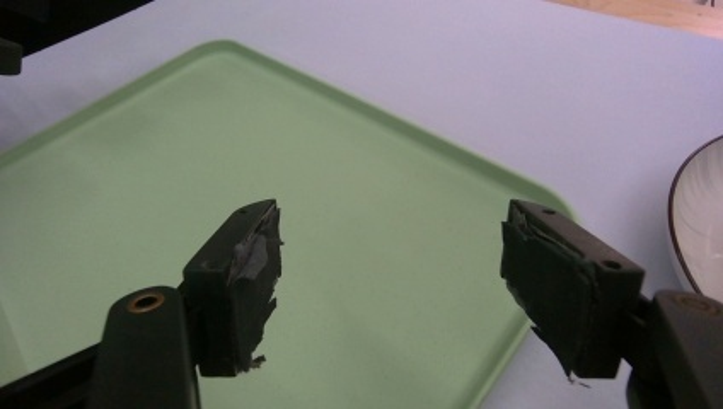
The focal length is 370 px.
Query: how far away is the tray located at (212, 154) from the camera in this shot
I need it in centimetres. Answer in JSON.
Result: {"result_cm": 28.4}
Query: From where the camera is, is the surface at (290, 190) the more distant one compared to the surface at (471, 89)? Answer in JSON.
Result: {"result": false}
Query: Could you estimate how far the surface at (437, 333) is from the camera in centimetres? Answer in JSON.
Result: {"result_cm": 18.1}
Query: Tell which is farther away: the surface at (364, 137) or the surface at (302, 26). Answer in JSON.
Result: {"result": "surface at (302, 26)"}
